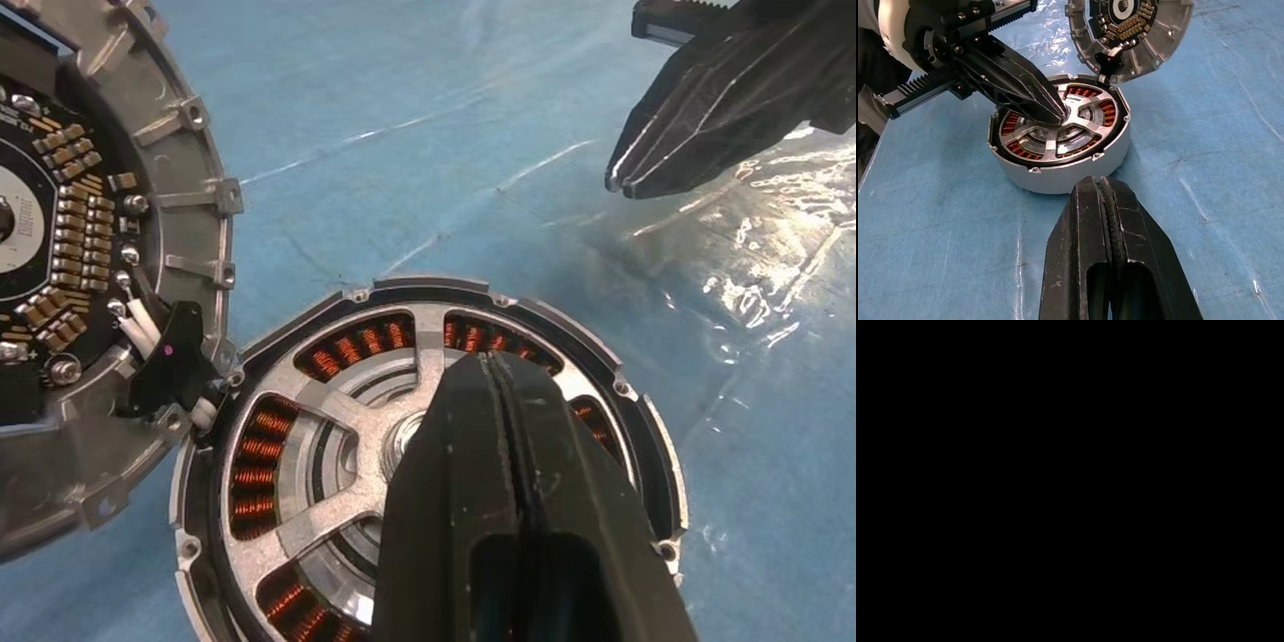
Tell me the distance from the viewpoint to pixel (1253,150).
17.2 cm
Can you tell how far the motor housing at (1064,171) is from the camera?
14.2 cm
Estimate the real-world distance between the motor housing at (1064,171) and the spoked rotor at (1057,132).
2.7 cm
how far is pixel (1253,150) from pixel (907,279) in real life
23.0 cm
